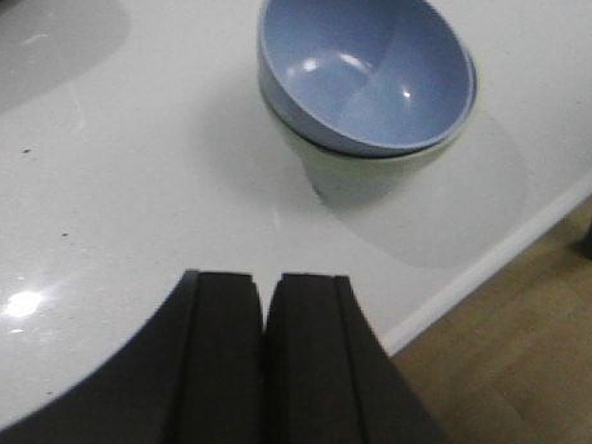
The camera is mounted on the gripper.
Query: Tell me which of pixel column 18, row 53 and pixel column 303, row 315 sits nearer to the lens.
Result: pixel column 303, row 315
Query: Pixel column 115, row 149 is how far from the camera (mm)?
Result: about 427 millimetres
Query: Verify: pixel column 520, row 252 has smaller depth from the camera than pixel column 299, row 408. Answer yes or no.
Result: no
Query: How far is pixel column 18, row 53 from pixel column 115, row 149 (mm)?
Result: about 129 millimetres
